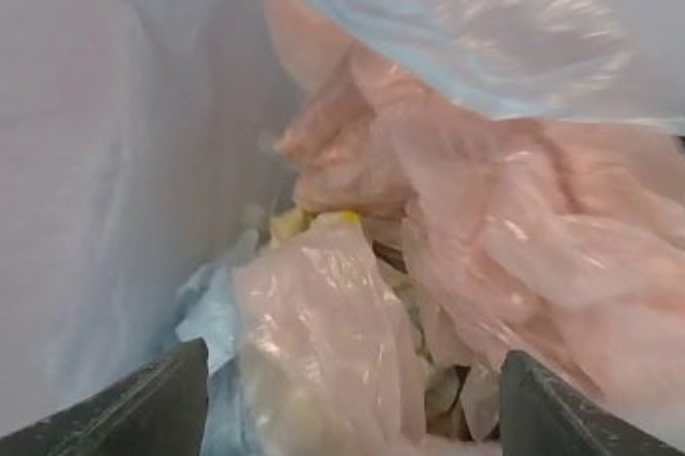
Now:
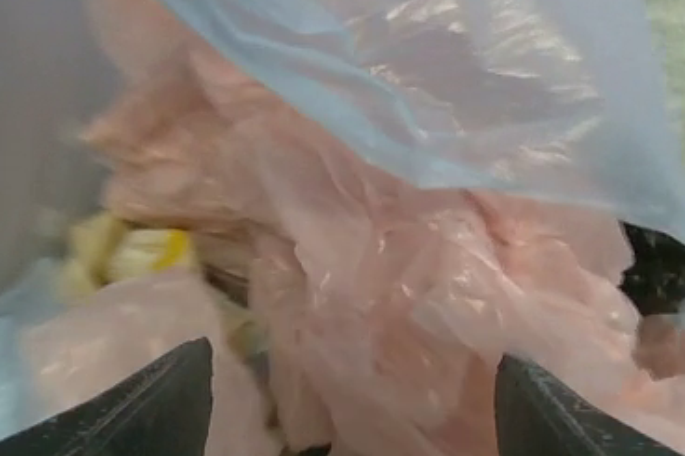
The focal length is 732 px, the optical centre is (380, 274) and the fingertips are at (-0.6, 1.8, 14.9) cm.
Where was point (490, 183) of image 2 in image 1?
[547, 112]
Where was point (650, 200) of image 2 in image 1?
[684, 115]
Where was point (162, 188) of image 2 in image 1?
[337, 182]
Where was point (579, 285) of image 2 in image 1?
[643, 205]
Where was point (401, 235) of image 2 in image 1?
[491, 177]
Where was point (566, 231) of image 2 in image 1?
[625, 156]
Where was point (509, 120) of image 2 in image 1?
[560, 64]
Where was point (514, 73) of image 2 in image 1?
[559, 28]
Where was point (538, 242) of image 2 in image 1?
[600, 169]
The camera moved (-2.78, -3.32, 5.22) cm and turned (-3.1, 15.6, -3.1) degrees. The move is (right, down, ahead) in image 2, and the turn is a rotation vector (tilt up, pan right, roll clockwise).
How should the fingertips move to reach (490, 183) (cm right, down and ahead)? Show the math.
Same point in image 1: (547, 112)
Lens distortion: small
Without the rotation = (547, 112) rotated by (3.1, -15.6, 3.1) degrees = (355, 78)
Shift in x = 355 - 490 = -135 px
Pixels from centre = 355 - 380 = -25 px
Depth = (focal length × move right - pixels from centre × move ahead) / shift = (732 × (-2.78) - (-25) × 5.22) / (-135) = (-2034.96 - (-130.5)) / (-135) = -1904.46 / (-135) = 14.1 cm
Right of the camera = (x - centre x) × depth / focal length = (490 - 380) × 14.1 / 732 = 2.1 cm
Down from the camera = (y - centre y) × depth / focal length = (183 - 274) × 14.1 / 732 = -1.8 cm
Offset = (right, down, depth) - fingertips = (2.1, -1.8, 14.1) - (-0.6, 1.8, 14.9) = (2.7, -3.6, -0.8) cm
Is that point where the fingertips would close? no
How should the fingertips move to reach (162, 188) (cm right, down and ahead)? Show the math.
Same point in image 1: (337, 182)
Lens distortion: small
Without the rotation = (337, 182) rotated by (3.1, -15.6, 3.1) degrees = (134, 127)
Shift in y = 127 - 188 = -61 px
Pixels from centre = 127 - 274 = -147 px
Depth = (focal length × move down - pixels from centre × move ahead) / shift = (732 × (-3.32) - (-147) × 5.22) / (-61) = (-2430.24 - (-767.34)) / (-61) = -1662.9 / (-61) = 27.3 cm
Right of the camera = (x - centre x) × depth / focal length = (162 - 380) × 27.3 / 732 = -8.1 cm
Down from the camera = (y - centre y) × depth / focal length = (188 - 274) × 27.3 / 732 = -3.2 cm
Offset = (right, down, depth) - fingertips = (-8.1, -3.2, 27.3) - (-0.6, 1.8, 14.9) = (-7.5, -5.0, 12.4) cm
Is that point where the fingertips would close? no
